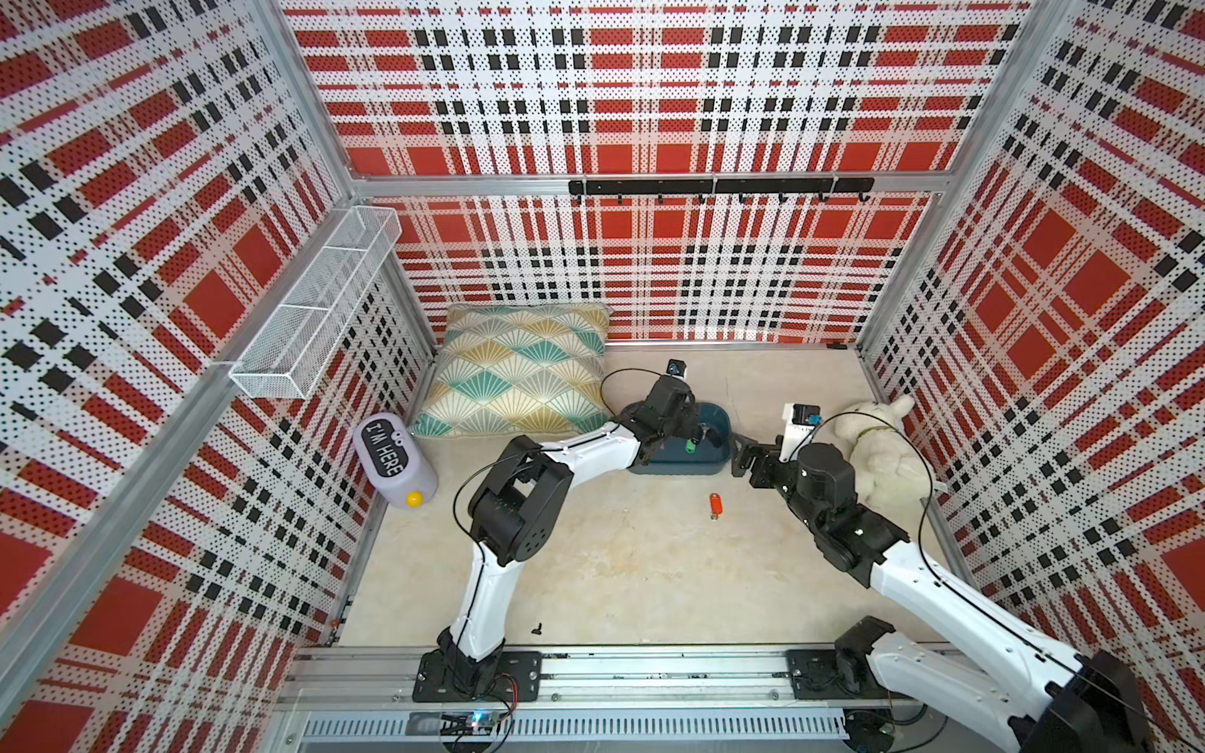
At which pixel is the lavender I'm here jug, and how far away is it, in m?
(400, 472), 0.876 m
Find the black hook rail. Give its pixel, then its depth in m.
(823, 186), 0.901 m
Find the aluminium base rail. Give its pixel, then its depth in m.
(728, 697), 0.740 m
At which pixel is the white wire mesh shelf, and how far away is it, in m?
(286, 352), 0.703 m
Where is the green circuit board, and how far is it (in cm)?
(473, 721), 70.3 cm
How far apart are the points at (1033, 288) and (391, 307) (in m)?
1.287
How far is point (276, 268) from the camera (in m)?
0.749
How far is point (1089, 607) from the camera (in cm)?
67.6
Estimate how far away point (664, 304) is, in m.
1.212
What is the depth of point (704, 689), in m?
0.741
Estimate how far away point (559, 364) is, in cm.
99.0
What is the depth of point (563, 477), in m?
0.539
